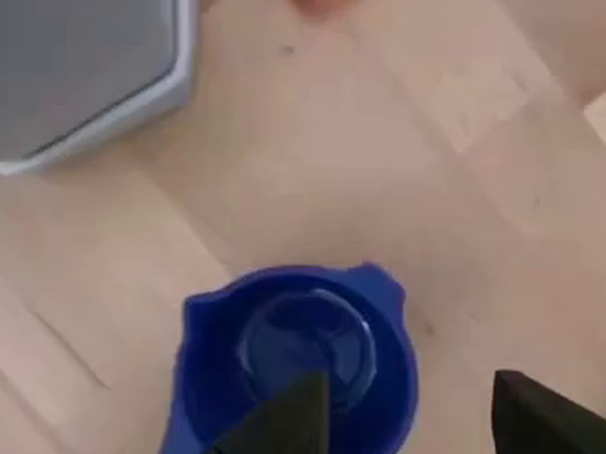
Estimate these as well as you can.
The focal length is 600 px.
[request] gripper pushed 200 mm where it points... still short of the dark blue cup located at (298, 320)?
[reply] No.
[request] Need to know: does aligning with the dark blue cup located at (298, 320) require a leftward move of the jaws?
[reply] Yes.
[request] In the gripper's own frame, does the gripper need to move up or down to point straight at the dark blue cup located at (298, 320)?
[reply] Down.
